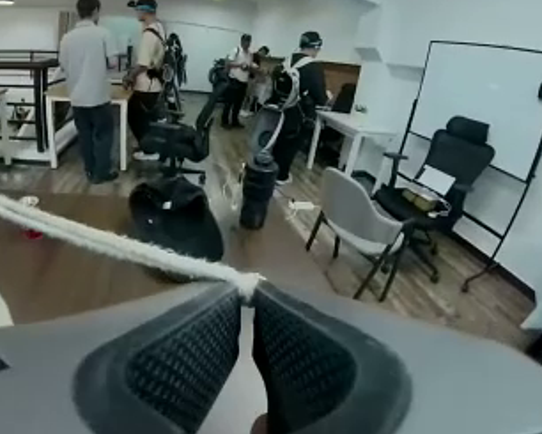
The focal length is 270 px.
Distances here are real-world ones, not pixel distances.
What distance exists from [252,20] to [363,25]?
3.38 metres

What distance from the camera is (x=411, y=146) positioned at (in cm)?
249.8

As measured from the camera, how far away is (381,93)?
280.3 centimetres

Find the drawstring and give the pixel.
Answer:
(61, 227)

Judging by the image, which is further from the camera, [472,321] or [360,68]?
[360,68]

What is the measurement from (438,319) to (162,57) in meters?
2.94

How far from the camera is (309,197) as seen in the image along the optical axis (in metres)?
2.69

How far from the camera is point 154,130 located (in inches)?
77.28

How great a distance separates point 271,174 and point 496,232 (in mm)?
2039

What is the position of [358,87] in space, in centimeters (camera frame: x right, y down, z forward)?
(116.7, -161.7, 309.4)

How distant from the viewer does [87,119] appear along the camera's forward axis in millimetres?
1814

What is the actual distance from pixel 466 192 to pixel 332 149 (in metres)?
2.55

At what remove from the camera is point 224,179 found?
2666 millimetres

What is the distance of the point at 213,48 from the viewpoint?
4874mm

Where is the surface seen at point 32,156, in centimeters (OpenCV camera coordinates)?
(-232.1, -45.7, 200.8)

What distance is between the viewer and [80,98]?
1651 millimetres

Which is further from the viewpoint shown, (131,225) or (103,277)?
(131,225)

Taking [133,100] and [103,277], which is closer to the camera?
[103,277]
